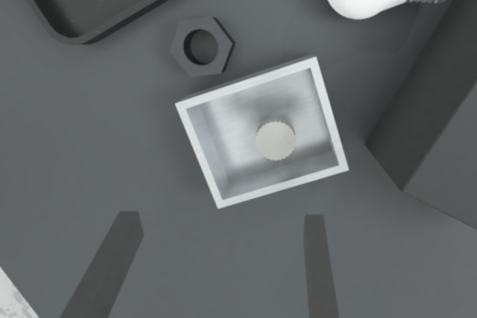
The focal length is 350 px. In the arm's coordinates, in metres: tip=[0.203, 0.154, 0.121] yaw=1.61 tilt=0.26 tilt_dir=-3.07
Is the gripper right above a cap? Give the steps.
Cap: pixel (275, 139)
Where the gripper would land: (251, 130)
Offset right in the picture ≈ 0.019 m
Offset up in the picture ≈ -0.003 m
Picture right, in the arm's axes = (cos(yaw), sin(yaw)) = (cos(1.61), sin(1.61)) = (-0.039, 0.999)
Picture up, in the arm's axes = (-sin(yaw), cos(yaw)) = (-0.999, -0.039)
Move = offset right * picture right + offset up * picture up = 0.019 * (-0.039, 0.999) + (-0.003) * (-0.999, -0.039) = (0.002, 0.019) m
Goal = tip + move = (0.203, 0.154) + (0.002, 0.019) = (0.205, 0.173) m
Length of the move = sqrt(0.002^2 + 0.019^2) = 0.019 m
Lined up (within 0.02 m)? 0.019 < 0.02, so yes
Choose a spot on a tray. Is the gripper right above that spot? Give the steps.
Tray: pixel (240, 121)
Where the gripper would land: (251, 130)
Offset right in the picture ≈ -0.009 m
Offset up in the picture ≈ 0.007 m
Picture right, in the arm's axes = (cos(yaw), sin(yaw)) = (cos(1.61), sin(1.61)) = (-0.039, 0.999)
Picture up, in the arm's axes = (-sin(yaw), cos(yaw)) = (-0.999, -0.039)
Move = offset right * picture right + offset up * picture up = -0.009 * (-0.039, 0.999) + 0.007 * (-0.999, -0.039) = (-0.007, -0.009) m
Goal = tip + move = (0.203, 0.154) + (-0.007, -0.009) = (0.196, 0.145) m
Length of the move = sqrt((-0.007)^2 + (-0.009)^2) = 0.011 m
Lined up (within 0.02 m)? 0.011 < 0.02, so yes
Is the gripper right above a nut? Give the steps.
Nut: pixel (185, 51)
Where the gripper would land: (251, 130)
Offset right in the picture ≈ -0.046 m
Offset up in the picture ≈ 0.060 m
Picture right, in the arm's axes = (cos(yaw), sin(yaw)) = (cos(1.61), sin(1.61)) = (-0.039, 0.999)
Picture up, in the arm's axes = (-sin(yaw), cos(yaw)) = (-0.999, -0.039)
Move = offset right * picture right + offset up * picture up = -0.046 * (-0.039, 0.999) + 0.060 * (-0.999, -0.039) = (-0.058, -0.048) m
Goal = tip + move = (0.203, 0.154) + (-0.058, -0.048) = (0.145, 0.106) m
Length of the move = sqrt((-0.058)^2 + (-0.048)^2) = 0.075 m
Lined up (within 0.02 m)? 0.075 >= 0.02, so no
